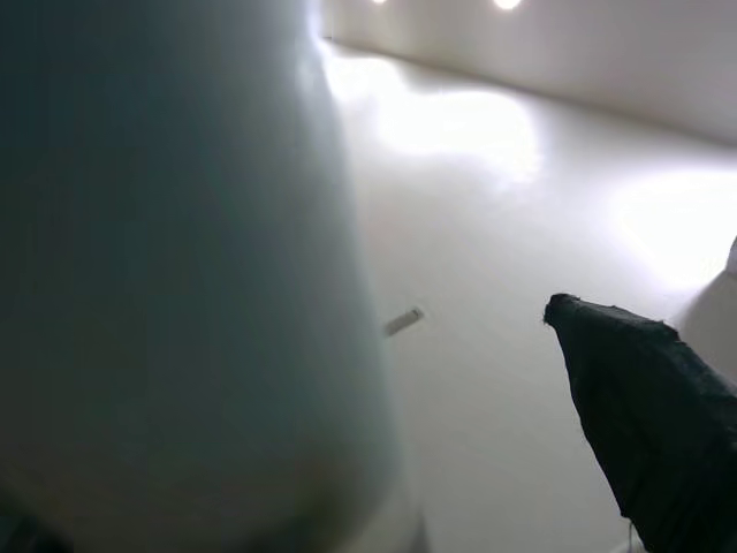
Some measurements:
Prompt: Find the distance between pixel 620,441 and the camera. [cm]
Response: ~7.8 cm.

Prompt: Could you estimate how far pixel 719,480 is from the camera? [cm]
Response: ~6.4 cm.

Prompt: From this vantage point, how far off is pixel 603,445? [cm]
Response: ~8.2 cm.

